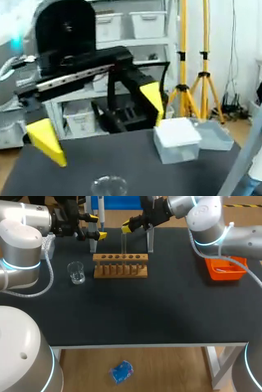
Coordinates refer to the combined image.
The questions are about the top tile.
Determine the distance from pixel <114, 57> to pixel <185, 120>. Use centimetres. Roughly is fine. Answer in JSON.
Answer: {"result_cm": 42}
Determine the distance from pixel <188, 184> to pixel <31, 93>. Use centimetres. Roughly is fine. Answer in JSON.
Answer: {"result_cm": 40}
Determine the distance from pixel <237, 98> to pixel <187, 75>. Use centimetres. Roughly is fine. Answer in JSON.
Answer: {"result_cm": 80}
